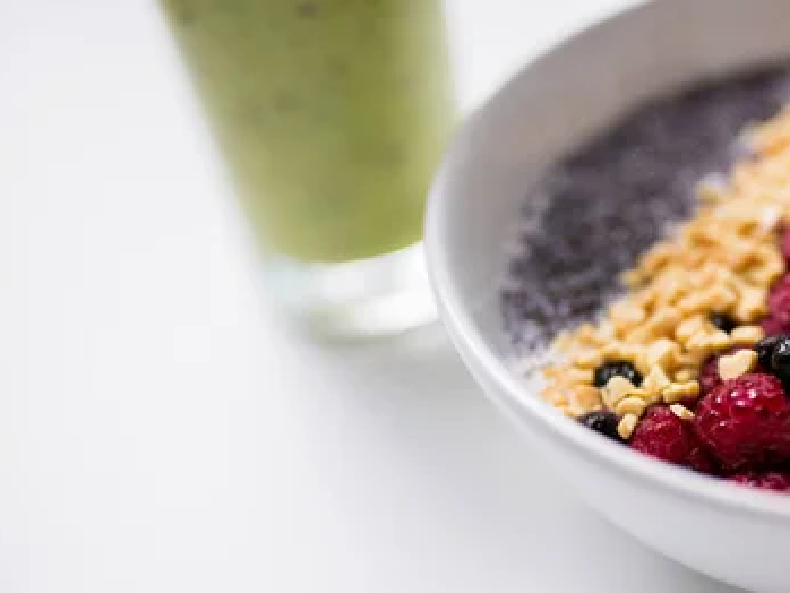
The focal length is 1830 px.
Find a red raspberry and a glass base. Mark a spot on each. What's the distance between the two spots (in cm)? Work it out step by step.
Red raspberry: at (748, 424), depth ≈ 35.6 cm
Glass base: at (354, 295), depth ≈ 44.0 cm
Gap in the image plane ≈ 9.3 cm
Depth gap = 44.0 − 35.6 = 8.4 cm
Distance = √(gap in the image plane² + depth gap²) = √(9.3² + 8.4²) = 12.5 cm
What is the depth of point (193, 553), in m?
0.404
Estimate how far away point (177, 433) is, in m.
0.431
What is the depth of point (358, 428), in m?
0.424
